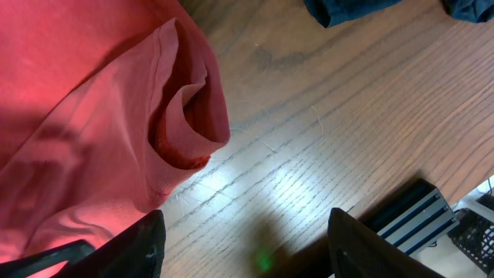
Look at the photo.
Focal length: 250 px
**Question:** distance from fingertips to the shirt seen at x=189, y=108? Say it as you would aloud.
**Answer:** one hundred seventeen millimetres

